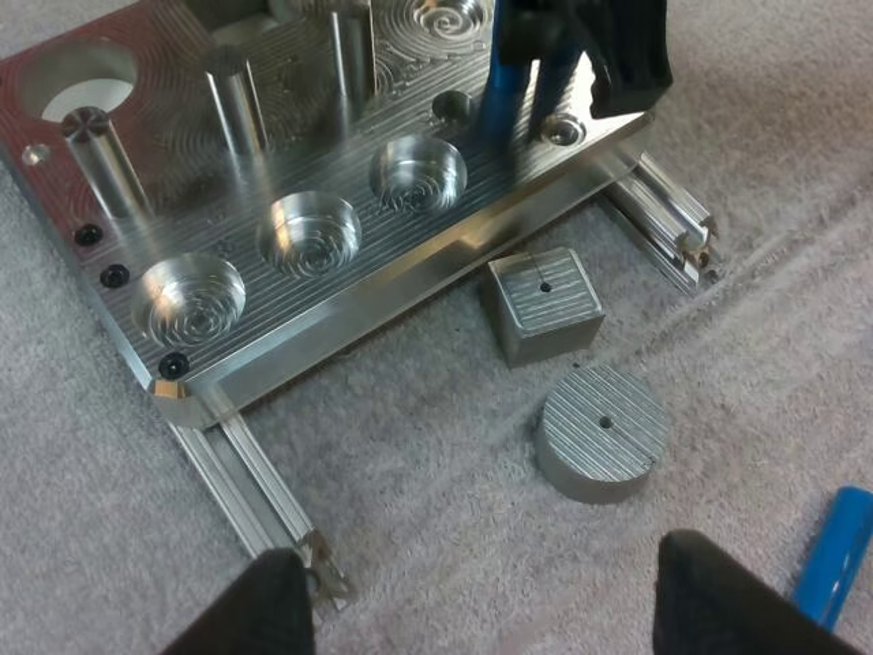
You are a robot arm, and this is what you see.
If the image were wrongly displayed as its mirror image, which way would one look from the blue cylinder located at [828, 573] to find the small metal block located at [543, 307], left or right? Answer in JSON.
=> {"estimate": "right"}
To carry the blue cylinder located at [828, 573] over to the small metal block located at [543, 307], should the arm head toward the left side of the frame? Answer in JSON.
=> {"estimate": "yes"}
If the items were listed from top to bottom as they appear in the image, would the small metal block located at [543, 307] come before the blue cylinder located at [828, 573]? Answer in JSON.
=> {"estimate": "yes"}
